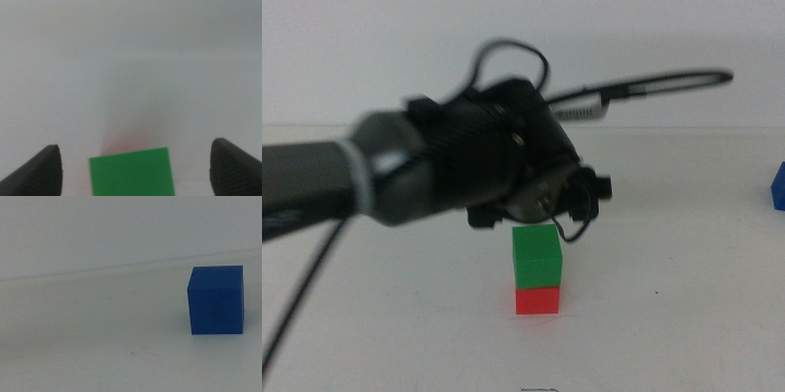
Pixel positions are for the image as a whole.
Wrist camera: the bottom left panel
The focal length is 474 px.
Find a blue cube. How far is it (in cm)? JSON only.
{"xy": [216, 299], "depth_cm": 43.2}
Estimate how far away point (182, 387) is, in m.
0.388
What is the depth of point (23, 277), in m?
0.640
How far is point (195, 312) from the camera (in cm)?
44.4
